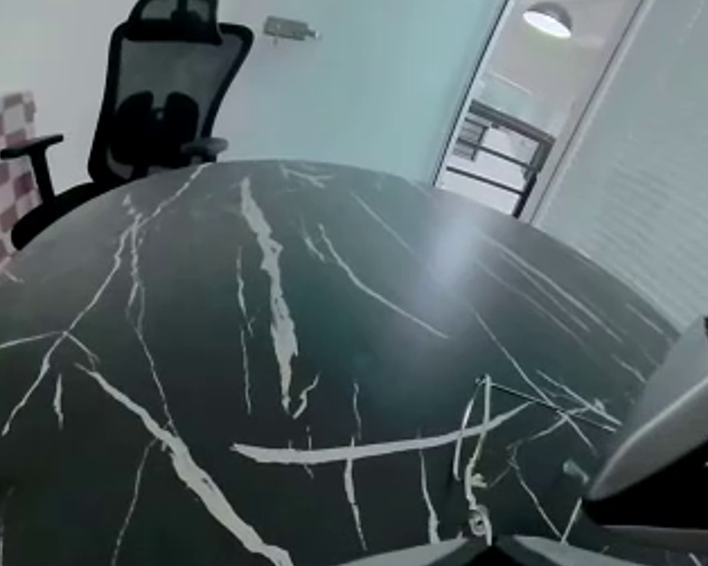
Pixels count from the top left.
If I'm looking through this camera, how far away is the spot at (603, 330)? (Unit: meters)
0.320 m, roughly.
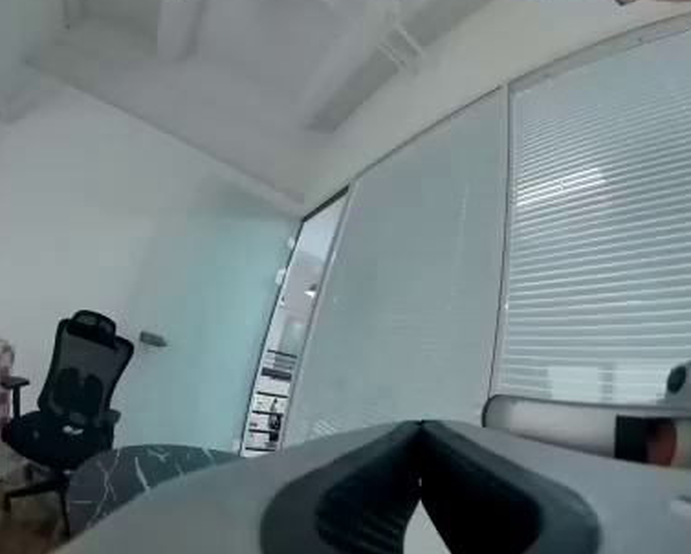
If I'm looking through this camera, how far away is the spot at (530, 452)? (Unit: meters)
0.061 m, roughly.
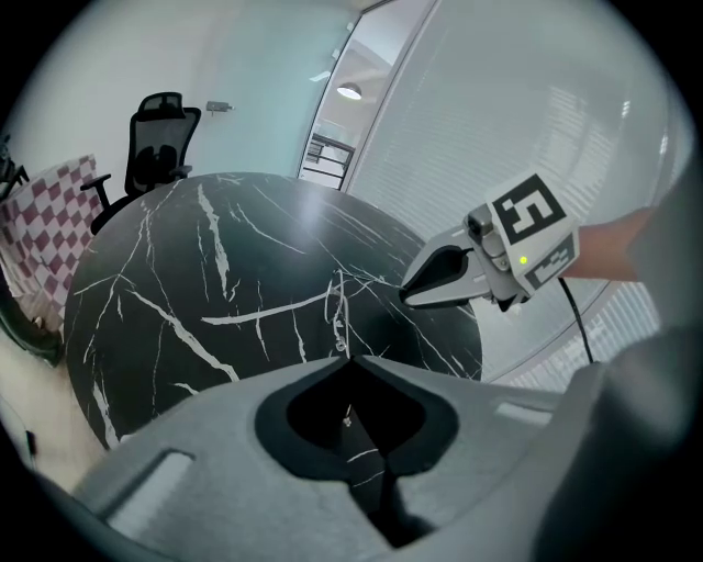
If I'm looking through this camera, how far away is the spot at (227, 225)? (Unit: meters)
0.236 m, roughly.
